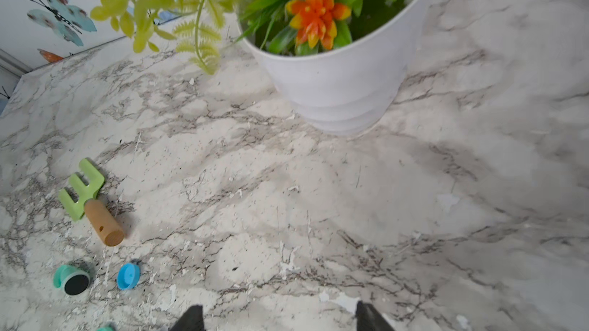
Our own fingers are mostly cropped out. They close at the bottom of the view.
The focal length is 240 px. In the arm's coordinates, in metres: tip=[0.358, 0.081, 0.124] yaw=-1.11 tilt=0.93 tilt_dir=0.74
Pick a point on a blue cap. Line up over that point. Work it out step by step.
Blue cap: at (128, 276)
Spot straight below the gripper: (325, 309)
Offset right in the picture ≈ -0.219 m
Offset up in the picture ≈ 0.027 m
Picture right, in the arm's axes = (cos(yaw), sin(yaw)) = (cos(-1.11), sin(-1.11)) = (0.445, -0.896)
Picture up, in the arm's axes = (-sin(yaw), cos(yaw)) = (0.896, 0.445)
Move = offset right × picture right + offset up × picture up = -0.219 × (0.445, -0.896) + 0.027 × (0.896, 0.445) = (-0.073, 0.208) m
New position = tip + move = (0.358, 0.081) + (-0.073, 0.208) = (0.285, 0.289) m
Length of the move = √((-0.073)² + 0.208²) = 0.220 m
Lined up before the move (within 0.02 m)? 0.220 ≥ 0.02, so no
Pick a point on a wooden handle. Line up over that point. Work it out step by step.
Wooden handle: at (111, 234)
Spot straight below the gripper: (325, 309)
Offset right in the picture ≈ -0.234 m
Offset up in the picture ≈ 0.068 m
Picture right, in the arm's axes = (cos(yaw), sin(yaw)) = (cos(-1.11), sin(-1.11)) = (0.445, -0.896)
Picture up, in the arm's axes = (-sin(yaw), cos(yaw)) = (0.896, 0.445)
Move = offset right × picture right + offset up × picture up = -0.234 × (0.445, -0.896) + 0.068 × (0.896, 0.445) = (-0.043, 0.240) m
New position = tip + move = (0.358, 0.081) + (-0.043, 0.240) = (0.315, 0.321) m
Length of the move = √((-0.043)² + 0.240²) = 0.244 m
Lined up before the move (within 0.02 m)? 0.244 ≥ 0.02, so no
